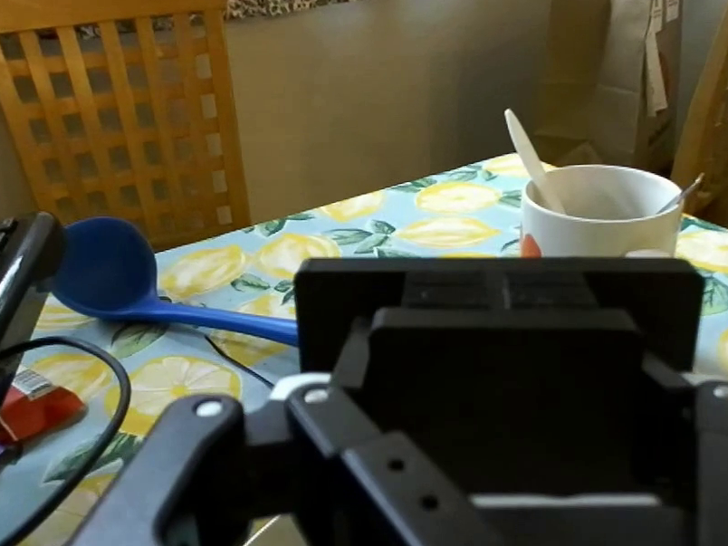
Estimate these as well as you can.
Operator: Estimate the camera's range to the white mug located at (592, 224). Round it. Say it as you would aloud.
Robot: Thirty-three centimetres.
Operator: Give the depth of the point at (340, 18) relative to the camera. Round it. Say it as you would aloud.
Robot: One hundred forty-three centimetres.
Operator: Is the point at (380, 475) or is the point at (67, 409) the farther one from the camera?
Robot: The point at (67, 409).
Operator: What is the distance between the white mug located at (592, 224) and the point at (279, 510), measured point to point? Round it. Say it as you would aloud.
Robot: Twenty-six centimetres.
